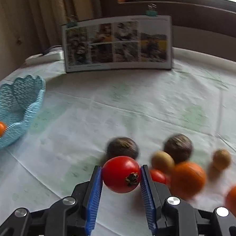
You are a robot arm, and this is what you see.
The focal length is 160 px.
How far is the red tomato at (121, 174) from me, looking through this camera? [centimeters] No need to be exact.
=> It's 11 cm away.
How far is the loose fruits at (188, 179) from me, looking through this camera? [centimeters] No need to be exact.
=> It's 15 cm away.
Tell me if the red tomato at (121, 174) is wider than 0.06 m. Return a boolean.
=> False
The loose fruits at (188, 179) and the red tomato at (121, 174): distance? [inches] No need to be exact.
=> Best guess: 3 in.
